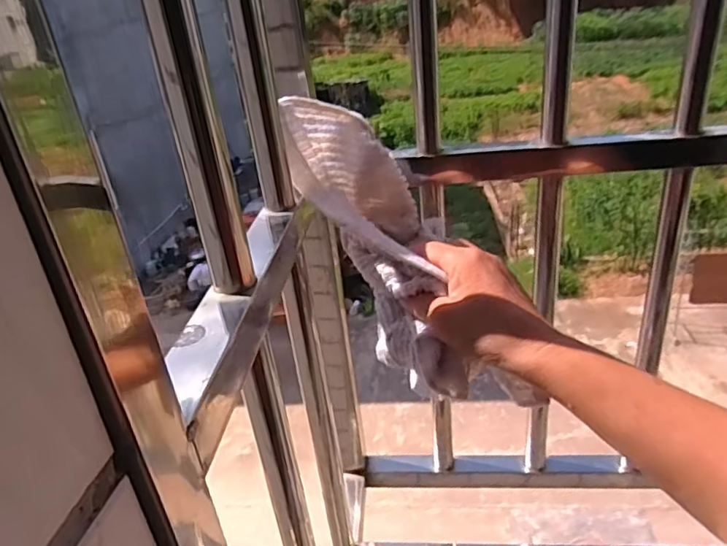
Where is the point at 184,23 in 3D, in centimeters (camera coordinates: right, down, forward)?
(-7.0, -9.7, 21.1)

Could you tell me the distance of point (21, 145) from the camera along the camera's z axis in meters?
0.113

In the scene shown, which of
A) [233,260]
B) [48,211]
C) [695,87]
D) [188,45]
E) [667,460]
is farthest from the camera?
[695,87]

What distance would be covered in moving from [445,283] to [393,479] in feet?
1.092

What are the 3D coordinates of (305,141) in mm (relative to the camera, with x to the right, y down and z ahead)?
(-39, -89, 368)

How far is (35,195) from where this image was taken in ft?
0.381

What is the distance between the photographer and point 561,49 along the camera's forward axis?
15.53 inches

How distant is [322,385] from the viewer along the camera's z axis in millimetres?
423

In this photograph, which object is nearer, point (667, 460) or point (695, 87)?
point (667, 460)

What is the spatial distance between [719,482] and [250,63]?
1.113 ft

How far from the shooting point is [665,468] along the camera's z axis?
297 millimetres

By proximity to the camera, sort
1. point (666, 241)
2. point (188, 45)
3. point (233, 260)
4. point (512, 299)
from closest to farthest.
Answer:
point (188, 45)
point (233, 260)
point (512, 299)
point (666, 241)

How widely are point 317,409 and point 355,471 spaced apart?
0.208 m

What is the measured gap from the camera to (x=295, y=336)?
15.67 inches

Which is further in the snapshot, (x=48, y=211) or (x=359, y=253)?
(x=359, y=253)

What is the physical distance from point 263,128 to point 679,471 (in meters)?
0.305

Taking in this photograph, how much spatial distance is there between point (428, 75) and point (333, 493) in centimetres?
35.7

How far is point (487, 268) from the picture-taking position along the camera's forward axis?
0.360 m

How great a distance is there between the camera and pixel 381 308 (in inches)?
16.72

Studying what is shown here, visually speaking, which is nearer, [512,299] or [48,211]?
[48,211]

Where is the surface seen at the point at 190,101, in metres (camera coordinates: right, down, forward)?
(-0.071, -0.070, 0.221)

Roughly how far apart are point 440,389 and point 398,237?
12.2cm

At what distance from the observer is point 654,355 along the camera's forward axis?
19.73 inches
